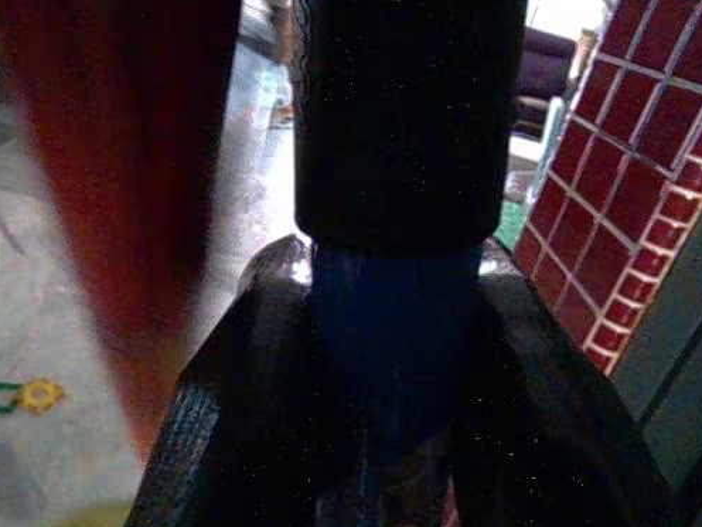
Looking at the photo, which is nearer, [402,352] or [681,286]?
[402,352]

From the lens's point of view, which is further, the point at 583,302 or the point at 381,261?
the point at 583,302

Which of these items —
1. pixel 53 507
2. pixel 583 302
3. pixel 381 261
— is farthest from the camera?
pixel 53 507

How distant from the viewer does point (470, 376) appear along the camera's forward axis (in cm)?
7.1

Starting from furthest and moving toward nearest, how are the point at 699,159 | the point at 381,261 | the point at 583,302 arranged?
the point at 583,302, the point at 699,159, the point at 381,261

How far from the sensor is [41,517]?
924mm

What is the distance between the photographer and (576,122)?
0.507 metres

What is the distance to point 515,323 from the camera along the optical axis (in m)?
0.067

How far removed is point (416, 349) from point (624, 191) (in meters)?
0.405

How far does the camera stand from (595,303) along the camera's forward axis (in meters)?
0.433

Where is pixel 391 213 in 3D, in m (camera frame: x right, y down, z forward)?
(0.004, -0.005, 0.059)

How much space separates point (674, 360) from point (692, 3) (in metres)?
0.239

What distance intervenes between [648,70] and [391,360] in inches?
17.13

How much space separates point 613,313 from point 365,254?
0.398 m

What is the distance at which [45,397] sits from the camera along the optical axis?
3.683 feet

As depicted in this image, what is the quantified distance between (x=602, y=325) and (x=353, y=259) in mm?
404

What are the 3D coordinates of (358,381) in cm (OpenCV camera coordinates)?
(0.1, 1.4, 6.9)

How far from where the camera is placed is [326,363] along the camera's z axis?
7.0cm

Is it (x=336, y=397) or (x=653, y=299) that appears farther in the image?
(x=653, y=299)

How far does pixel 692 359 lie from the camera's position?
39.4cm

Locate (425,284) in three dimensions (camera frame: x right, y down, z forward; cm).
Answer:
(0.8, 0.2, 6.3)

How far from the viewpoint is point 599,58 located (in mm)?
492
